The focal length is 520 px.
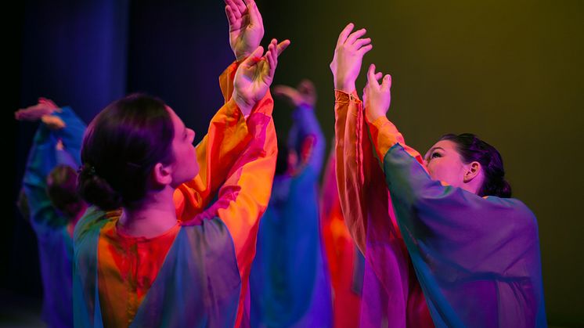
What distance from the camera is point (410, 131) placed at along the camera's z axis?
3.79 metres

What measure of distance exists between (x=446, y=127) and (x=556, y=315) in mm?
1405

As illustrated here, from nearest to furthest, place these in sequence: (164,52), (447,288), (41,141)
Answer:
(447,288) → (41,141) → (164,52)

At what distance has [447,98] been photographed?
11.9ft

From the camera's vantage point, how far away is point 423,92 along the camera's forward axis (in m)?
3.72

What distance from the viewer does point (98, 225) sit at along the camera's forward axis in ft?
3.76

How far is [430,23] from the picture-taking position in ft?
12.0

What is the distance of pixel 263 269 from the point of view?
3.19 m

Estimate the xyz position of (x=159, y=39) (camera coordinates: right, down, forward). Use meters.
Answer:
(-1.11, -1.04, 4.32)

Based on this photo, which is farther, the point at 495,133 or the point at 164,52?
the point at 164,52

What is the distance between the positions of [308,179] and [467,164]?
5.52 feet

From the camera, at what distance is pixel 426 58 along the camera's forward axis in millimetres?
3703

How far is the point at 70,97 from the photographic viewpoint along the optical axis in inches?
177

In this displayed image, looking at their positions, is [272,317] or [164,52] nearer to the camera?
[272,317]

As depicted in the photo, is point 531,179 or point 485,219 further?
point 531,179

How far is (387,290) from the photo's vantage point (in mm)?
1304

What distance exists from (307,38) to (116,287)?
12.3 feet

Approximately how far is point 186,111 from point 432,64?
202 cm

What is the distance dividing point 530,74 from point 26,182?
10.3 feet

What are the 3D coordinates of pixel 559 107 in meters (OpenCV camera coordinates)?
(1.67, -0.35, 3.23)

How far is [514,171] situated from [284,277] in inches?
66.0

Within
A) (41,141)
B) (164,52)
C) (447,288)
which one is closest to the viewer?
(447,288)

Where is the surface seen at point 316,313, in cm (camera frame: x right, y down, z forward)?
(15, 89, 308)
